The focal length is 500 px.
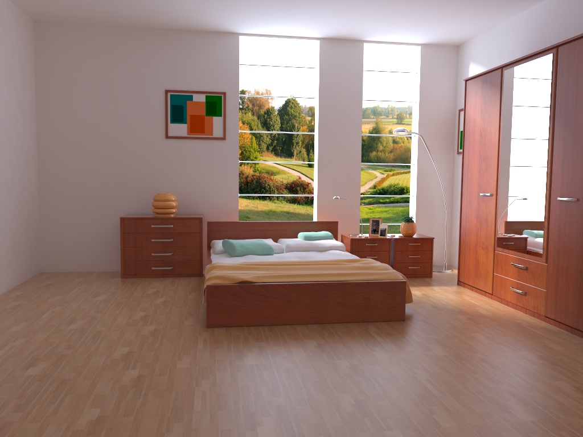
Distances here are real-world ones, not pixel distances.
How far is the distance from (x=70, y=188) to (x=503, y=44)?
465 centimetres

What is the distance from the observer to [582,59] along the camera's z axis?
331 centimetres

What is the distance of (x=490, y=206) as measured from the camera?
439 cm

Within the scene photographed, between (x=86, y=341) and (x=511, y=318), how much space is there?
2.99m

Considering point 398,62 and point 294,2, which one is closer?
point 294,2

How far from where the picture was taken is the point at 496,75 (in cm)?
429

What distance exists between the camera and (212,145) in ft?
18.1

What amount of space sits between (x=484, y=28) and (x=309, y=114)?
10.1 ft

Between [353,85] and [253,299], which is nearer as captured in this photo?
[253,299]

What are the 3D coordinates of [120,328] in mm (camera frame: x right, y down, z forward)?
(-1159, 742, 3420)

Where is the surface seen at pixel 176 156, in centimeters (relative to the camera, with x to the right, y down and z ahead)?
(-125, -68, 547)

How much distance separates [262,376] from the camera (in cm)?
261

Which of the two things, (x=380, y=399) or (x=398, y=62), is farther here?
(x=398, y=62)

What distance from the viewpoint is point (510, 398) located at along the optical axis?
7.83ft

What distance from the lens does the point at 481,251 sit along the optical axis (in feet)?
14.9

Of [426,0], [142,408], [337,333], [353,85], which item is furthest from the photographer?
[353,85]

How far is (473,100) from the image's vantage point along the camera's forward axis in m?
4.66

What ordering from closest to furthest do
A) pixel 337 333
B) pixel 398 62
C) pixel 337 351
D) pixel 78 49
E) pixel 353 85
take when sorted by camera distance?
pixel 337 351, pixel 337 333, pixel 78 49, pixel 353 85, pixel 398 62

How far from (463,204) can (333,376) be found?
9.30 feet

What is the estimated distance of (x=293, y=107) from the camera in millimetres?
7726

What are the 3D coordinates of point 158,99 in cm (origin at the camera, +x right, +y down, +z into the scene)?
(-142, -128, 540)

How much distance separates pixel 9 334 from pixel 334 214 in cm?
354

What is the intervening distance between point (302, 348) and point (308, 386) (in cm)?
56
